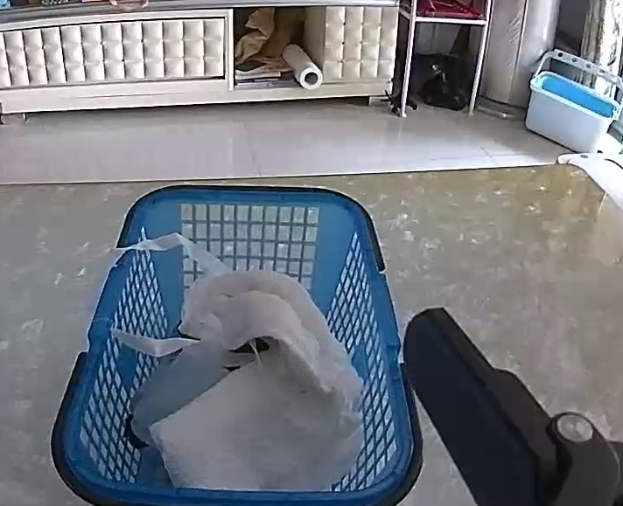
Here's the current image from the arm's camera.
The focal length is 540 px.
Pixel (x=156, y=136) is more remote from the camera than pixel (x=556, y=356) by 1140 millimeters.
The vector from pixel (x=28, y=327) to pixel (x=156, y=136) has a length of 1283 millimeters.
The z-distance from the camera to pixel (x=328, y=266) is 454 millimeters.
